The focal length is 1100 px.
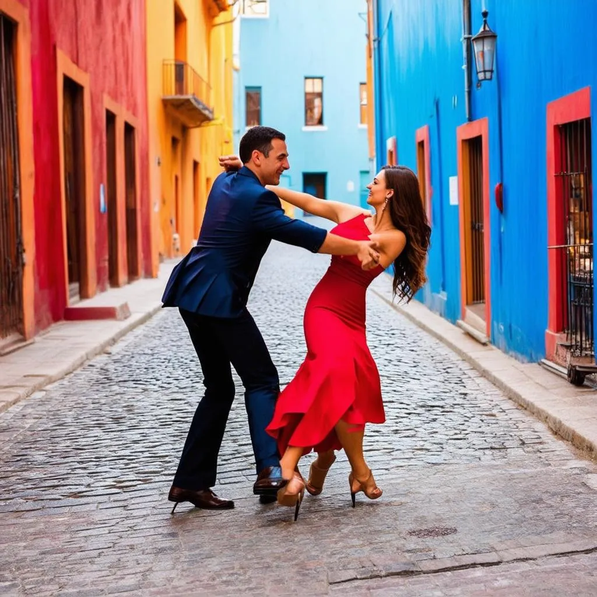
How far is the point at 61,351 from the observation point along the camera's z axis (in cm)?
1098

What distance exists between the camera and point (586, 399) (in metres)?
7.53

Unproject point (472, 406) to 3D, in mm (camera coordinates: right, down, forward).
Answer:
(1265, 786, 7992)

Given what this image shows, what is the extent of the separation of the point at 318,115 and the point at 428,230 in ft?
136

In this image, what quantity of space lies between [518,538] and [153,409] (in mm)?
3904

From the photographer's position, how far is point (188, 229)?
32594 mm

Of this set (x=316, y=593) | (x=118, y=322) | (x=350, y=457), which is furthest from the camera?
(x=118, y=322)

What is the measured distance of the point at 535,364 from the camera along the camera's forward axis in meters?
9.47

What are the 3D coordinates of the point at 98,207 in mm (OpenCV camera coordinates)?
(-3223, -1463, 17750)

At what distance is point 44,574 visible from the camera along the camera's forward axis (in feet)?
14.3

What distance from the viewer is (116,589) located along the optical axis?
4129 millimetres

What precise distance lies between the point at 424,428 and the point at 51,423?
2563 mm

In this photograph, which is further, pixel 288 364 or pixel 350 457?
pixel 288 364

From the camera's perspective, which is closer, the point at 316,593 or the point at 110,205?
the point at 316,593

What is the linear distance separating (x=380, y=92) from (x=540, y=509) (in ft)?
63.4

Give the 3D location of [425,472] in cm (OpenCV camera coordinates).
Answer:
(68, 94, 592)

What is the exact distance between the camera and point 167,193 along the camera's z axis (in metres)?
27.9

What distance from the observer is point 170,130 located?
28.6 metres

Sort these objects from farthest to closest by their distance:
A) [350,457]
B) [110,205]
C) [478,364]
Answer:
[110,205] → [478,364] → [350,457]

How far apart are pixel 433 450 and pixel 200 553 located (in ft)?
7.59

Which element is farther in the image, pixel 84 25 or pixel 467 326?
pixel 84 25

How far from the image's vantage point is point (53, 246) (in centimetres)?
1405

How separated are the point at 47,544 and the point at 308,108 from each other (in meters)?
42.4
